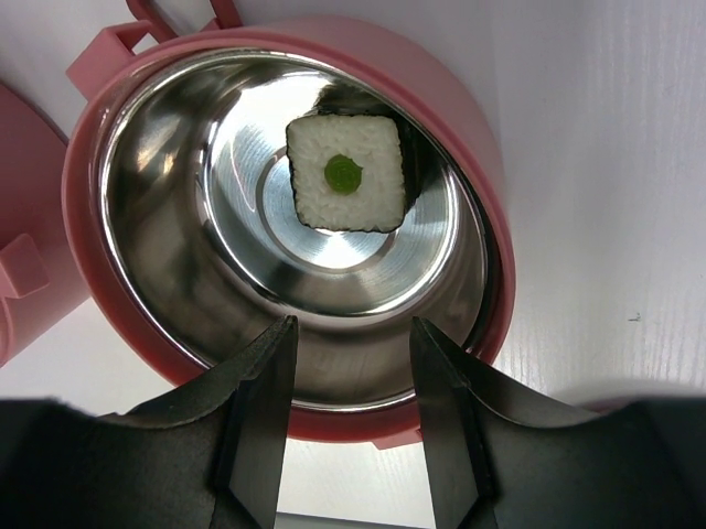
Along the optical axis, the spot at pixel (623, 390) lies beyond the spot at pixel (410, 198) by 4.5 cm.
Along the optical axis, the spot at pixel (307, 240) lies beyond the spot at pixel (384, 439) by 3.6 cm.
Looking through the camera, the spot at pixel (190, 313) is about 18.2 cm away.
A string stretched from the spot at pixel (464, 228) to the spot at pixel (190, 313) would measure 11.9 cm.
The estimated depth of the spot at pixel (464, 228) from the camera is 17.0 cm.
